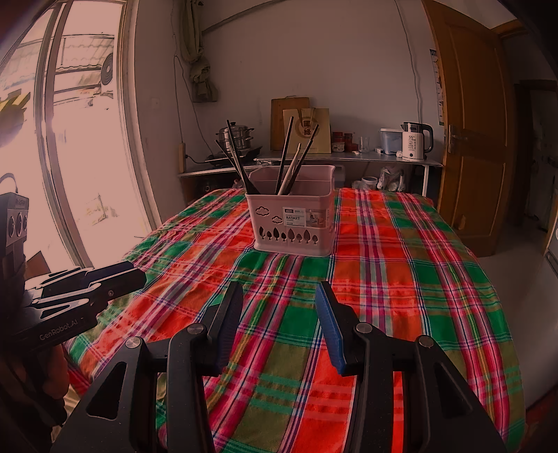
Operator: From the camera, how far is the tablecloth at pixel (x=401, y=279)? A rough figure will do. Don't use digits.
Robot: Two hundred eighty-three millimetres.
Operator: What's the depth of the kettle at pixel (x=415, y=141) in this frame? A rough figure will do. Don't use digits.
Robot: Nine hundred eighty-four millimetres.
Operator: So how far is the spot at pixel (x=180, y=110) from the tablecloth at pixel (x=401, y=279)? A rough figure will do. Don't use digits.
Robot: One thousand seven hundred seventy-six millimetres.
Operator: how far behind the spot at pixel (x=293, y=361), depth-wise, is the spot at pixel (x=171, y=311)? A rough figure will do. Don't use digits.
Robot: Seventy-six millimetres.
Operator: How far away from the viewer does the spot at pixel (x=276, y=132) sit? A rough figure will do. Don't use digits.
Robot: One thousand six hundred millimetres.
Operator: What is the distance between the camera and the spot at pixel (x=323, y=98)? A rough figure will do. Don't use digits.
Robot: One thousand four hundred thirteen millimetres.
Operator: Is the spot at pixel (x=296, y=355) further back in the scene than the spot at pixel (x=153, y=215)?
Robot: No.
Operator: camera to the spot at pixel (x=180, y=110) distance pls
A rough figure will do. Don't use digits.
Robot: One thousand three hundred fifty-eight millimetres.
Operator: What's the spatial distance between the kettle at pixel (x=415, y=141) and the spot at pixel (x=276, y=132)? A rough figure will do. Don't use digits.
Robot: One thousand sixty-three millimetres.
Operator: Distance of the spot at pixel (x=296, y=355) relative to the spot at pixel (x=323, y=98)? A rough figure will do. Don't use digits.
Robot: One thousand seven hundred twenty-eight millimetres.
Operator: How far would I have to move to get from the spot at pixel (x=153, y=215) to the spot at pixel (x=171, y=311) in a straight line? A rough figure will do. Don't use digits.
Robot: One thousand three hundred eighty-seven millimetres.
